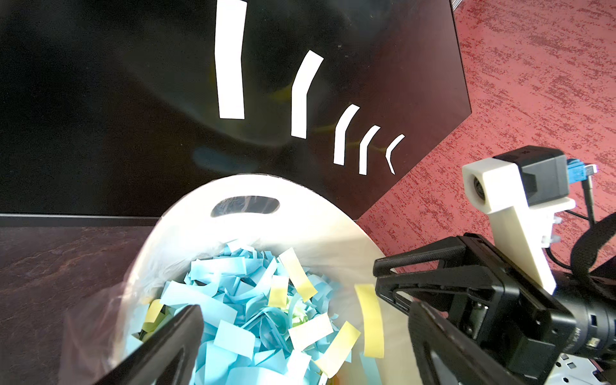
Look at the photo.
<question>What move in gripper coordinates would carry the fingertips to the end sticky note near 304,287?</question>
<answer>left: 1 millimetre; down: 128 millimetres; forward: 122 millimetres</answer>
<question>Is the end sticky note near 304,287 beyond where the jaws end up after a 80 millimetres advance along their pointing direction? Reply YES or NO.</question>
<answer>YES</answer>
